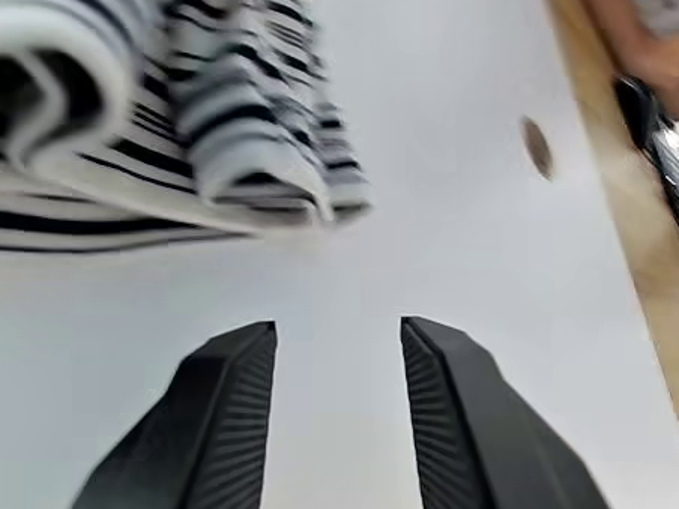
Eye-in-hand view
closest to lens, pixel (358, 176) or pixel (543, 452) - Pixel (543, 452).
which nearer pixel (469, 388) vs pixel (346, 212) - Pixel (469, 388).
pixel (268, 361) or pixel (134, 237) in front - Pixel (268, 361).
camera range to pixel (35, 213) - 10.1 centimetres.
